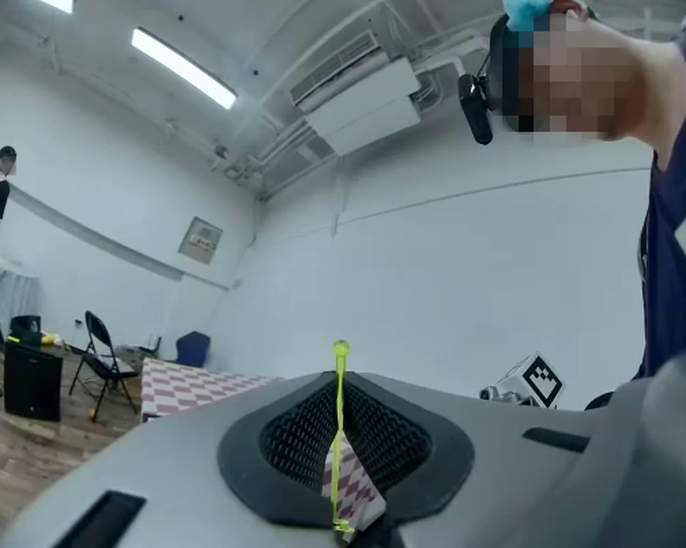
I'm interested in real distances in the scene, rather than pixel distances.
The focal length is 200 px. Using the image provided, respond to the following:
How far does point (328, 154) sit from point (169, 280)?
261.6cm

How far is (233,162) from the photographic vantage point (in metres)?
2.451

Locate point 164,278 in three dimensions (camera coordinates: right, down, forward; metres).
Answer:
(-2.300, 0.063, 2.142)

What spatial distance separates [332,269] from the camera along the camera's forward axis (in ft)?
5.295

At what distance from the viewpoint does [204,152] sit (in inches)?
92.13

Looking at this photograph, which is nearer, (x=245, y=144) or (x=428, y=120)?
(x=428, y=120)

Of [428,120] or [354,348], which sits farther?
[428,120]

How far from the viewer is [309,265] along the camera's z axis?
1.815 meters

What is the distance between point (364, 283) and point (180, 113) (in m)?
3.080

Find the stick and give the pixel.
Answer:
(339, 430)

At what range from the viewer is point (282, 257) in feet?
7.065

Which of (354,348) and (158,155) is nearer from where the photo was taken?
(354,348)

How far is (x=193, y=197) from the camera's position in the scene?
2.362 metres

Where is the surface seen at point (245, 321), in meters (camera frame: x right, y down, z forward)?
(-1.100, 0.546, 2.171)

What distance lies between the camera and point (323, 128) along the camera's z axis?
5.253 feet

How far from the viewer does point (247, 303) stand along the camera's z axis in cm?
228.9

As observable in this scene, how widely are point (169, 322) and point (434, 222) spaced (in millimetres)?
3103

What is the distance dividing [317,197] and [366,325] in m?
1.545
